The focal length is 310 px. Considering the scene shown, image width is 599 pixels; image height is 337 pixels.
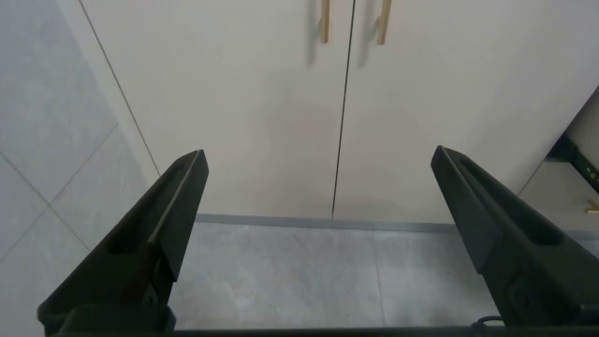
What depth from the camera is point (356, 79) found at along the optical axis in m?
0.52

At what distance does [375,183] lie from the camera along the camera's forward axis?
69.4 cm

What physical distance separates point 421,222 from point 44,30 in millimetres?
845

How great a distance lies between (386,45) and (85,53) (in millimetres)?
503

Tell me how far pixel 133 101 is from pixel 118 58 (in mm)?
85

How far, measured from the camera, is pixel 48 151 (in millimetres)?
449

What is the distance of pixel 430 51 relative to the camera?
1.593 feet

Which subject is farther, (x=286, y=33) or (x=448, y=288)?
(x=448, y=288)

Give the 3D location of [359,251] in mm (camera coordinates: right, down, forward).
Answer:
(163, 210, 802)

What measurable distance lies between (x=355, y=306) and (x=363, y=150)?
0.37m

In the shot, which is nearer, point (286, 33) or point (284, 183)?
point (286, 33)

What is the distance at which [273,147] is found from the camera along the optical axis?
63.3cm

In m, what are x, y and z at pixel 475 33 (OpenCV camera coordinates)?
(0.273, -0.212, 0.462)

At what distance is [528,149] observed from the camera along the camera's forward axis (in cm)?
60.3

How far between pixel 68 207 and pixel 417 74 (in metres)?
0.62

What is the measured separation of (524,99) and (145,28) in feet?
2.14

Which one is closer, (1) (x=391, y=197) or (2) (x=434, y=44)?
(2) (x=434, y=44)

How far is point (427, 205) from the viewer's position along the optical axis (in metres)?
0.74

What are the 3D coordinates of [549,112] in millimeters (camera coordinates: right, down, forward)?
(459, -107, 547)

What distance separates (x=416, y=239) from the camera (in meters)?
0.83

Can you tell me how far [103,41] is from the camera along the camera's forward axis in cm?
49.9
